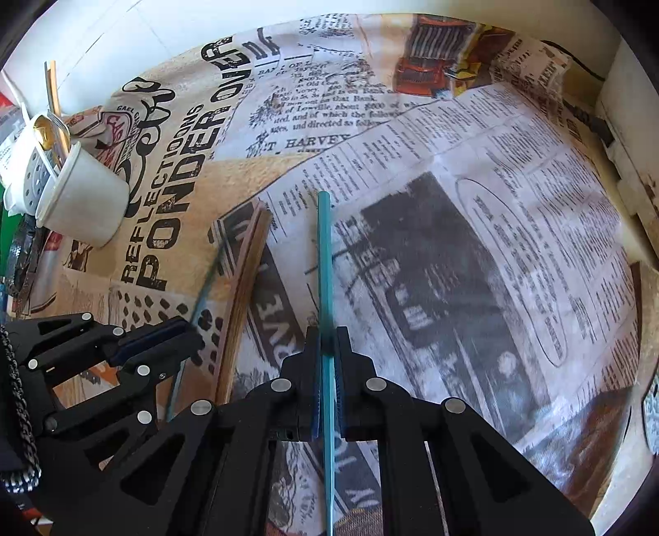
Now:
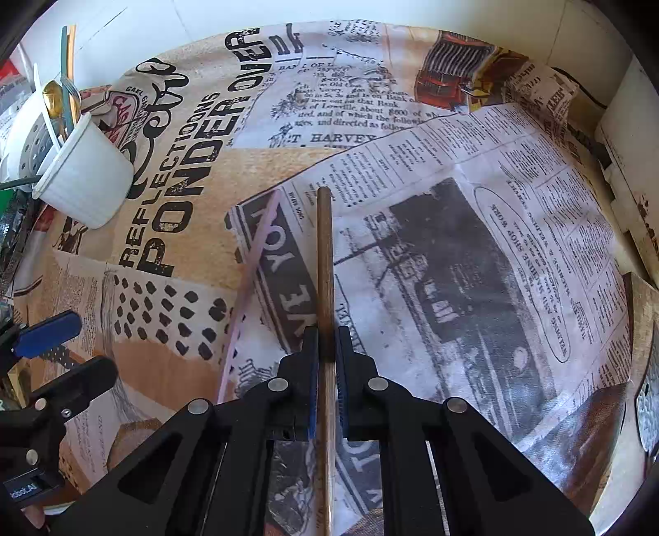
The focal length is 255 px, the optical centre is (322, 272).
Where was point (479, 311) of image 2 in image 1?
[457, 315]
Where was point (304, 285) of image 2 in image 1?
[278, 295]
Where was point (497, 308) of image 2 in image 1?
[479, 311]
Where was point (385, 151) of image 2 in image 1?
[359, 149]
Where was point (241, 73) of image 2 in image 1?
[223, 81]
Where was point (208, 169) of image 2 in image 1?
[192, 185]
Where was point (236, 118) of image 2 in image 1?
[217, 130]
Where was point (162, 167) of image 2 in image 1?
[153, 185]
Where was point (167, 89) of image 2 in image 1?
[156, 104]
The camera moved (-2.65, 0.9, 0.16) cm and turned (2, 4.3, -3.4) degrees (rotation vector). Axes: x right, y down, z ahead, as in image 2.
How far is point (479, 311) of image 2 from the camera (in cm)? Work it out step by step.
Same point in image 1: (457, 315)
Lens distortion: too large to triangulate
Depth ~ 12.0 cm
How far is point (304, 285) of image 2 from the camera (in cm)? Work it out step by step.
Same point in image 1: (278, 295)
Lens distortion: small
Without the rotation = (278, 295) rotated by (-2, -4.3, 3.4) degrees = (256, 301)
Parallax in x = 256 - 304 = -48 px
Pixels from centre = 256 - 322 = -66 px
Depth = (focal length * move right - pixels from centre * move ahead) / parallax = (255 * (-2.65) - (-66) * 0.16) / (-48) = (-675.75 - (-10.56)) / (-48) = -665.19 / (-48) = 13.9 cm
